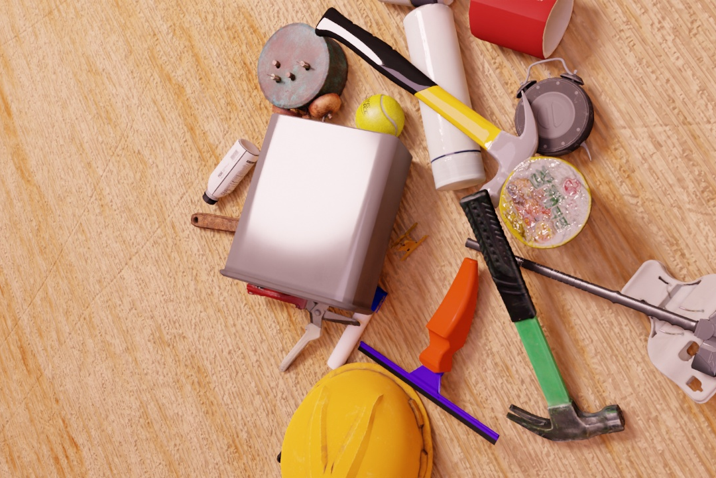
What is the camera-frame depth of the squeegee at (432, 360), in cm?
78.2
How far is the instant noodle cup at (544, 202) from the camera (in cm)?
69.7
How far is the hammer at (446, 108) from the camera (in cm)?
73.6
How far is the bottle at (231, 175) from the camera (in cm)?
94.2
